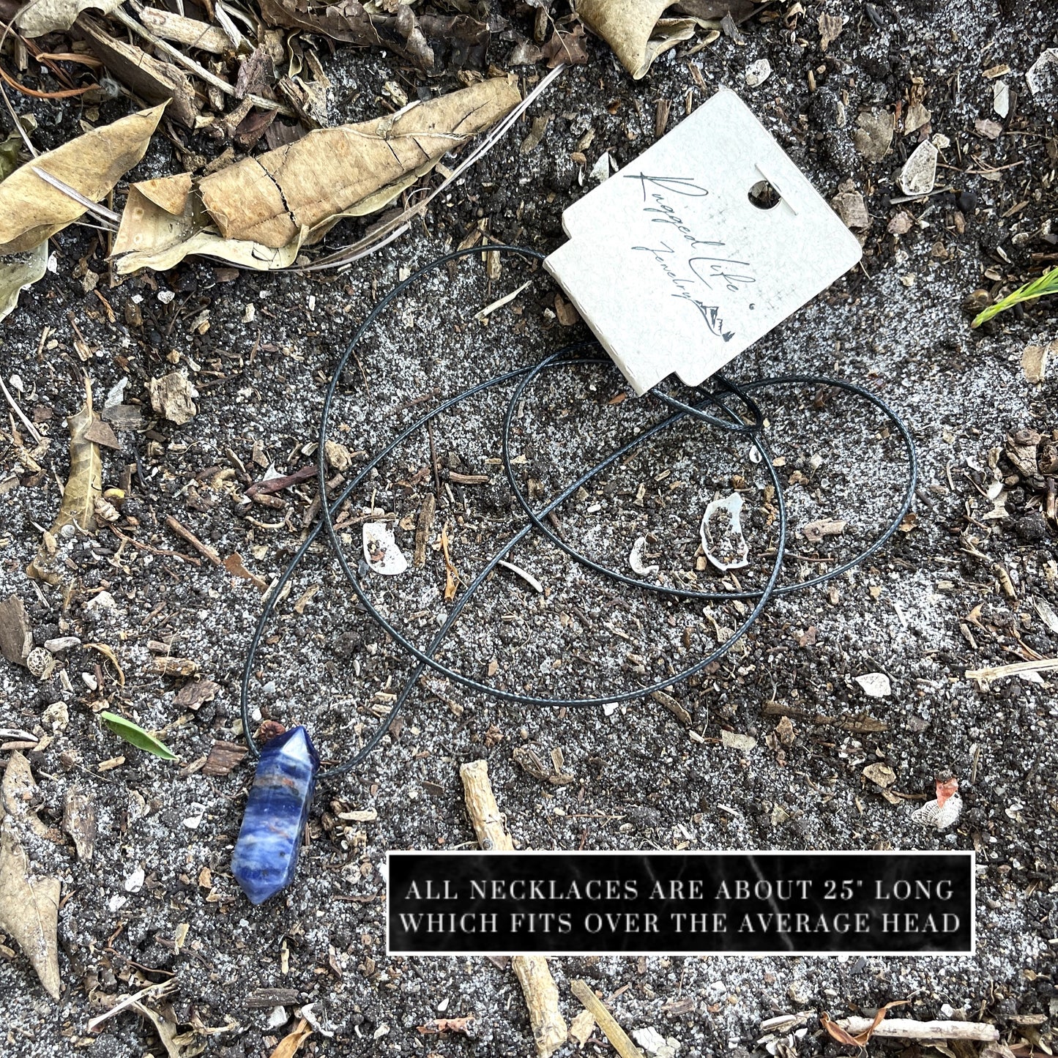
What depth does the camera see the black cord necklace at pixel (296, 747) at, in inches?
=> 8.6in.
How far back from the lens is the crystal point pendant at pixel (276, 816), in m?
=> 0.217m.
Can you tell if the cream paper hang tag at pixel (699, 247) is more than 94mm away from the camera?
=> Yes.
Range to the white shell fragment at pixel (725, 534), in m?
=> 0.237m.
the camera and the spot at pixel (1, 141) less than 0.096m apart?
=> No.
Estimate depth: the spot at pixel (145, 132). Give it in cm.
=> 21.1cm.
